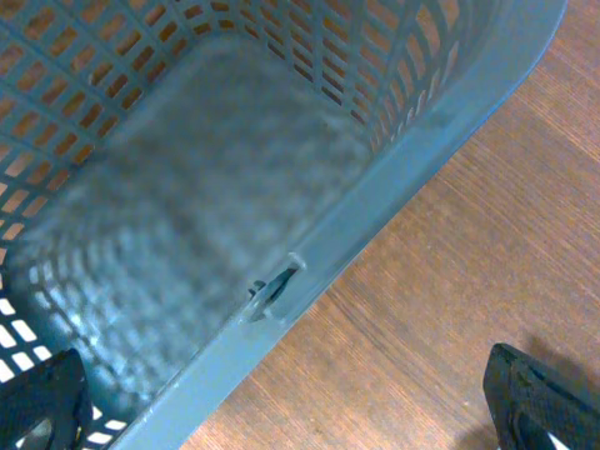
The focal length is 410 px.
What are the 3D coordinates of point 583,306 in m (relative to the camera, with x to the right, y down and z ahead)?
(0.257, 0.074, 0.372)

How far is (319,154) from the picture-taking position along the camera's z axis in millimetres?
391

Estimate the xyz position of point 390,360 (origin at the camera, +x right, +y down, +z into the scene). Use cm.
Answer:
(8.6, 12.9, 38.7)

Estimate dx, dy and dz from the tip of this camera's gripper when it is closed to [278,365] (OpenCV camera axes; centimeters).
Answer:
(-1.8, 10.5, 30.4)

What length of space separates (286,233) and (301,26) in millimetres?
177

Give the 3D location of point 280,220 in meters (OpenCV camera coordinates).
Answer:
(-0.019, -0.004, 0.387)

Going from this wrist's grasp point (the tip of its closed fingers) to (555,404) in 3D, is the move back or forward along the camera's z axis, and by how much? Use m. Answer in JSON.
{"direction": "back", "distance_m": 0.024}

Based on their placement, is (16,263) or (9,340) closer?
(9,340)

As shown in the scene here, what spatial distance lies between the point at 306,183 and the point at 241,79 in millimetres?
128

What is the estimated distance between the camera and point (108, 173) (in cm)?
41.1

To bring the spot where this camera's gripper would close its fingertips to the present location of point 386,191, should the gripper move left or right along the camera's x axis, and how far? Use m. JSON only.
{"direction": "right", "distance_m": 0.033}

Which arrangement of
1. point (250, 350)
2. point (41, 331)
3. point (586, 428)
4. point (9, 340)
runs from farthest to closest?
point (41, 331) → point (9, 340) → point (250, 350) → point (586, 428)

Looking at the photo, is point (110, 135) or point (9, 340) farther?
point (110, 135)

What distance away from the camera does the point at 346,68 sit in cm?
31.7

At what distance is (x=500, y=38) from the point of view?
140mm

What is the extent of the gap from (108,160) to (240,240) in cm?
16.4

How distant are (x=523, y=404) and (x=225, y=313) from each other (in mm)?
328

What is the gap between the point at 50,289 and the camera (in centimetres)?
40.6

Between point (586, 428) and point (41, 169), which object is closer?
point (586, 428)

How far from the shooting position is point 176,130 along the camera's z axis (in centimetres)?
41.0

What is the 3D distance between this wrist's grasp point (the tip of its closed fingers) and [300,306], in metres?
0.044

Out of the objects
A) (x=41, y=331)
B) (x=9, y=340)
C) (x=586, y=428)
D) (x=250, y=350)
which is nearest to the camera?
(x=586, y=428)

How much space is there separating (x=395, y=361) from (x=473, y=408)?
7.9cm

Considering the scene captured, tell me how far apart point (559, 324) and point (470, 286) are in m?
0.083

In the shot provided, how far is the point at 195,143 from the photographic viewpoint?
0.406 meters

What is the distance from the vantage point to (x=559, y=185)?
15.29 inches

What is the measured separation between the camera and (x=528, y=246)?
38.5 centimetres
